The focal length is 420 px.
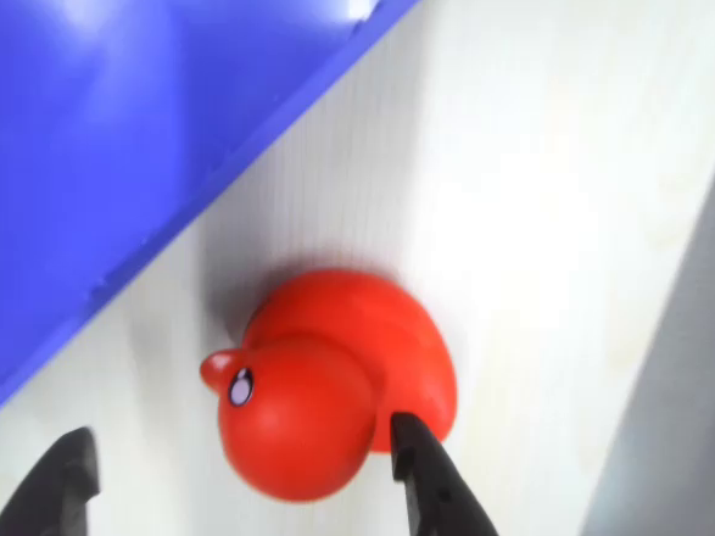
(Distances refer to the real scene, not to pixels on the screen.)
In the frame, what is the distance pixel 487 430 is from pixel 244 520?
0.094 m

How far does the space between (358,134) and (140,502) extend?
14.6 cm

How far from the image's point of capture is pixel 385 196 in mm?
134

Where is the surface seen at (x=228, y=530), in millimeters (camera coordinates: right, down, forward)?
(-47, 96, 145)

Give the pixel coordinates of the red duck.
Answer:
(328, 374)

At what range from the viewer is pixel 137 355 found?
134 millimetres

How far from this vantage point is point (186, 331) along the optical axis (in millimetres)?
136

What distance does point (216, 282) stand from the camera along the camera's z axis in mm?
135

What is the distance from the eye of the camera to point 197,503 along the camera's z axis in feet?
0.467

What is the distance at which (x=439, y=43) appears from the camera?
0.127 m

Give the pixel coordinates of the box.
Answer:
(102,126)

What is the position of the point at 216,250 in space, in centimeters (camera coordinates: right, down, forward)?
(-4.5, -0.6, 13.3)

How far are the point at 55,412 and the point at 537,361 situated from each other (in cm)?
16.7

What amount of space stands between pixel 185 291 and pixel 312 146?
6.2 cm

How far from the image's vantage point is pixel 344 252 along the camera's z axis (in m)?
0.137

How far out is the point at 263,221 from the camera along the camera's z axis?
0.433ft
